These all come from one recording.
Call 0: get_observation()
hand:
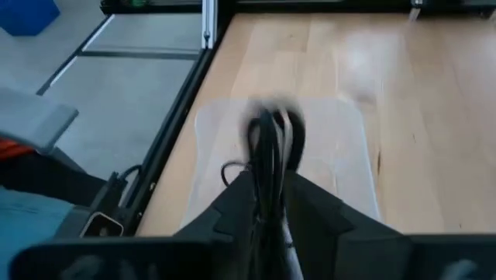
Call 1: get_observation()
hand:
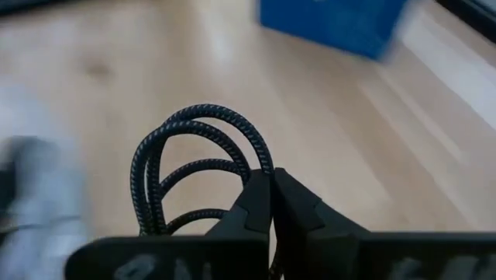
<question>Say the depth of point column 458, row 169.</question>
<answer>24.6 cm</answer>
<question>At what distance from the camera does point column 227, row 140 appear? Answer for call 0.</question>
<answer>31.5 cm</answer>
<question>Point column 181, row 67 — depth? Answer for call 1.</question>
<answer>35.0 cm</answer>
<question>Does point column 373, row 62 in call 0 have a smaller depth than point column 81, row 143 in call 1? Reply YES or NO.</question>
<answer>NO</answer>
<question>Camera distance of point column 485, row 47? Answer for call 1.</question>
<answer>32.9 cm</answer>
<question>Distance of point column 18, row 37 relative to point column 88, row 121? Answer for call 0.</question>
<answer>177.2 cm</answer>
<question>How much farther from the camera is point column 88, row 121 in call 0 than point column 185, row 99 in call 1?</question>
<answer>131.2 cm</answer>
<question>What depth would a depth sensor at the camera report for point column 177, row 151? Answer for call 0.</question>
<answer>31.6 cm</answer>
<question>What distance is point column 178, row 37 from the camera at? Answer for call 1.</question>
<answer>38.4 cm</answer>
